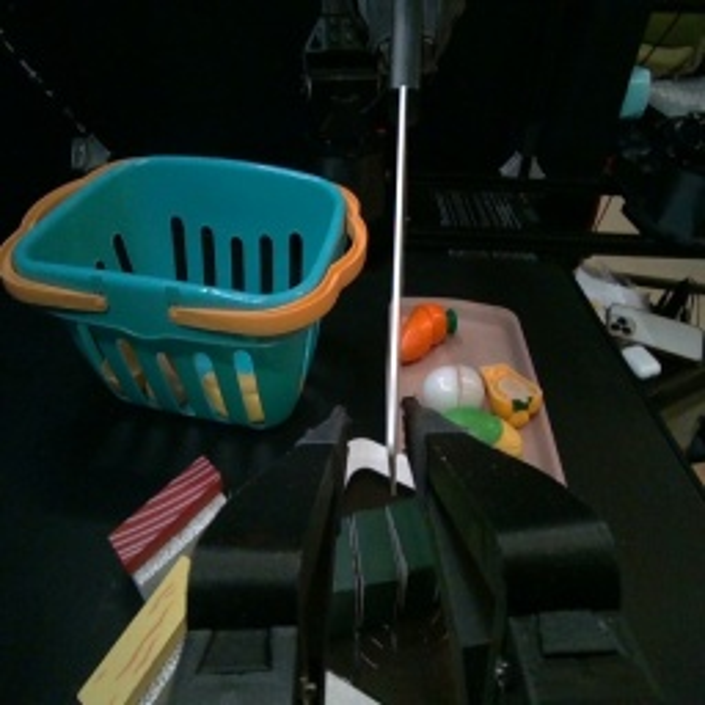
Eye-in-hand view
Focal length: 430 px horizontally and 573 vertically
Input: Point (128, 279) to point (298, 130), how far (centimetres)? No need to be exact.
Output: Somewhere around 51 centimetres.
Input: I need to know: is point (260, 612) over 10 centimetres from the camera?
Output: No.
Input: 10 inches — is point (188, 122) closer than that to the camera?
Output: No.
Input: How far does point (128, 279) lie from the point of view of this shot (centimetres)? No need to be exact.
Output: That's 28 centimetres.
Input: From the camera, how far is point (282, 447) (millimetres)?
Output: About 370 millimetres.
